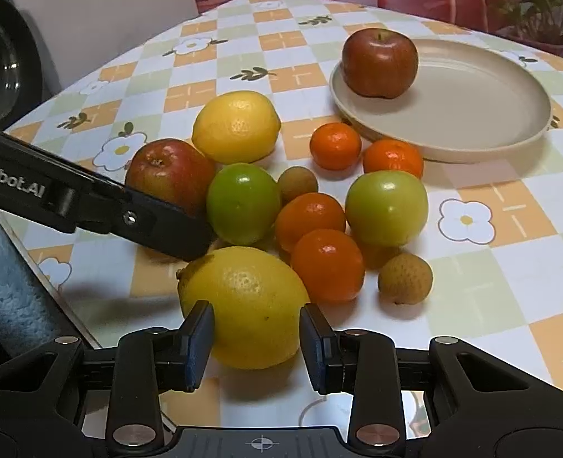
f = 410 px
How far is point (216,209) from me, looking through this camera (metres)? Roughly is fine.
0.24 metres.
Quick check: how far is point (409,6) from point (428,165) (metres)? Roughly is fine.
0.80 metres.
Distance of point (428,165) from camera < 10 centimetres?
No.
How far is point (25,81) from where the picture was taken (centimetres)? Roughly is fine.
103 centimetres.
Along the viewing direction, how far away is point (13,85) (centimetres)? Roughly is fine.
101 centimetres.
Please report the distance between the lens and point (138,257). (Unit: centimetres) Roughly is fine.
26 centimetres.
